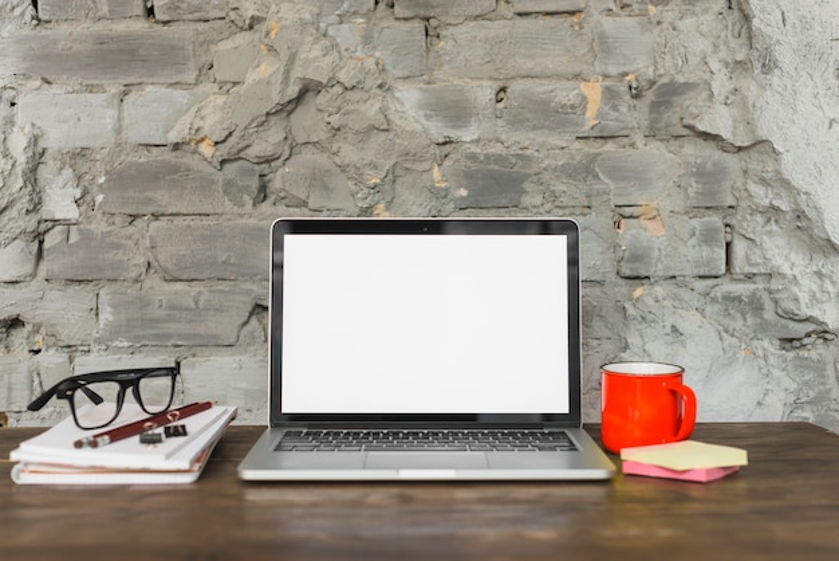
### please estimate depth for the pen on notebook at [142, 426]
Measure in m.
1.096 m.

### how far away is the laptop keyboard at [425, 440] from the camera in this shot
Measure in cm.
112.5 cm.

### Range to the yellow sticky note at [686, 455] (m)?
1.054 m.

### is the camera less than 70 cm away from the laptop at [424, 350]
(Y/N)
N.

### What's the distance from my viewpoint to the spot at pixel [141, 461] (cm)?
102.3 cm.

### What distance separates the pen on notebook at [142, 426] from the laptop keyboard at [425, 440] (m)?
0.264 m.

